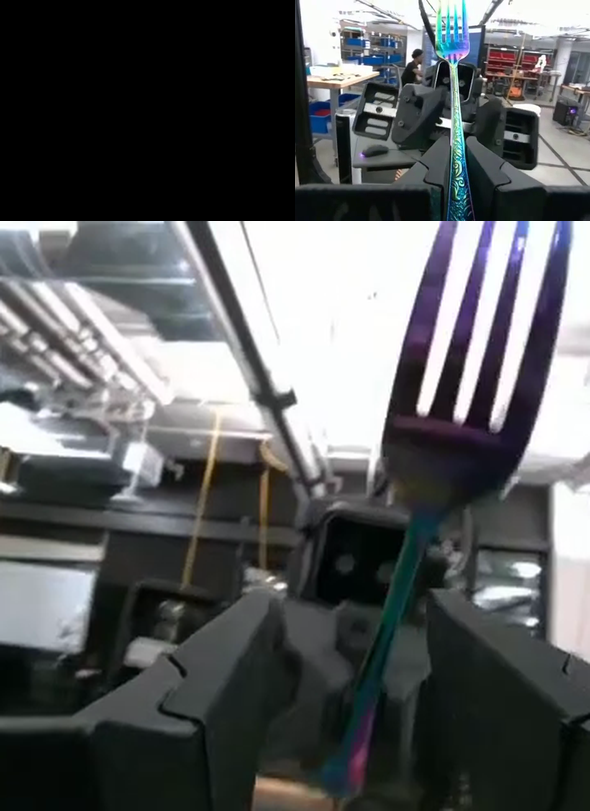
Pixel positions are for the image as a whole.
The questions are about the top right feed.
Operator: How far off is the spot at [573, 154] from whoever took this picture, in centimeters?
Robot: Maybe 321.4 cm.
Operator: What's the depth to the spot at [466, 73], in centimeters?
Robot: Approximately 23.9 cm.
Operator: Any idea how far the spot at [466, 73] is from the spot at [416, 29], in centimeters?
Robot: I get 567.0 cm.
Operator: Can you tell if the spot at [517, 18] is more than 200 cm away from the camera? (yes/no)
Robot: Yes.
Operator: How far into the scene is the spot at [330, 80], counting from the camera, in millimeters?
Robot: Around 2053 mm.
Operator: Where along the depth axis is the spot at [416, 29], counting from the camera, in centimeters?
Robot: Roughly 542.6 cm from the viewpoint.
